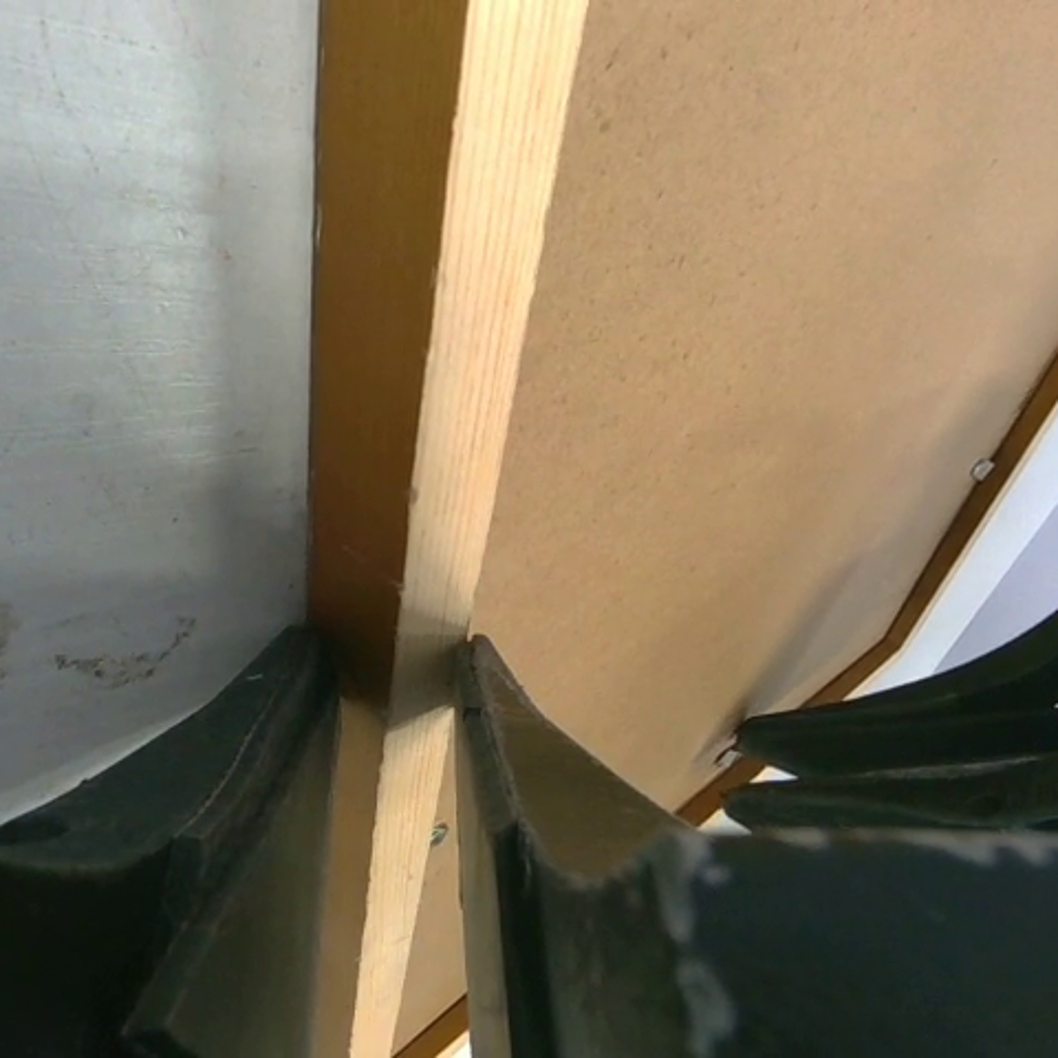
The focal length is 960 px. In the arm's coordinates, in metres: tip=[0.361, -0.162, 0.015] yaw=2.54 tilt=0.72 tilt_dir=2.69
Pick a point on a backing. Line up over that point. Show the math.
Backing: at (772, 329)
Spot straight below the gripper: (387, 649)
Offset right in the image ≈ 0.094 m
Offset up in the image ≈ 0.018 m
Image right, in the arm's axes = (cos(yaw), sin(yaw)) = (cos(2.54), sin(2.54)) = (-0.824, 0.566)
Image up, in the arm's axes = (-sin(yaw), cos(yaw)) = (-0.566, -0.824)
Move = offset right × image right + offset up × image up = 0.094 × (-0.824, 0.566) + 0.018 × (-0.566, -0.824) = (-0.088, 0.038) m
New position = tip + move = (0.361, -0.162) + (-0.088, 0.038) = (0.273, -0.124) m
Length of the move = √((-0.088)² + 0.038²) = 0.096 m
Lined up before the move (within 0.02 m)? 0.096 ≥ 0.02, so no
